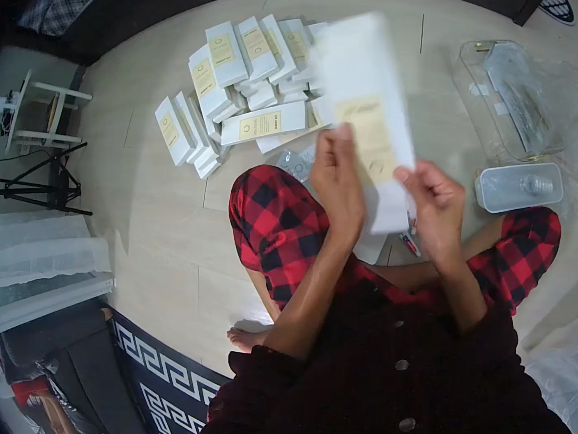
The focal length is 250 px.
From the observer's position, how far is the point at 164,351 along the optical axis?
719mm

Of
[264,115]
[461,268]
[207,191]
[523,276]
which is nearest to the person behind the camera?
[461,268]

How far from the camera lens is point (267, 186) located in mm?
448

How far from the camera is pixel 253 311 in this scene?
593mm

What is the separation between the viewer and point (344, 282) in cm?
41.5

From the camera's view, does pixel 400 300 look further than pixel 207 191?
No

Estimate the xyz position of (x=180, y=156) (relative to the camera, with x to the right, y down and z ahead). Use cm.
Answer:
(-25.6, -13.9, 53.5)

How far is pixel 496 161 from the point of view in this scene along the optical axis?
1.253 ft

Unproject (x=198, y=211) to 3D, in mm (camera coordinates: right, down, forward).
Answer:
(-237, -16, 625)

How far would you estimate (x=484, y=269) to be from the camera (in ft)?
1.026

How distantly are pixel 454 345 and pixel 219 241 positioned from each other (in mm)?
541

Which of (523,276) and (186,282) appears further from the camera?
(186,282)

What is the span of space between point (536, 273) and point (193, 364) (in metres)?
0.934

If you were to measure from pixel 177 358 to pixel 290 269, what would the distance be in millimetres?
622

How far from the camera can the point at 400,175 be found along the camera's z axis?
9.77 inches

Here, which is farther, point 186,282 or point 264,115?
point 186,282

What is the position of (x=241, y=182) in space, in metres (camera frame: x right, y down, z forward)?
(-0.092, -0.064, 0.474)

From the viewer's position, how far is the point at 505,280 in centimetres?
27.9

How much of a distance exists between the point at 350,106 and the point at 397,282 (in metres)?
0.330

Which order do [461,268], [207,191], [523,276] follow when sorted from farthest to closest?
[207,191] → [523,276] → [461,268]

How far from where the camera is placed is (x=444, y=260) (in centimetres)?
22.5

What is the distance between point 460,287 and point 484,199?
0.778ft

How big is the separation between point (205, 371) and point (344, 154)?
75.9 centimetres
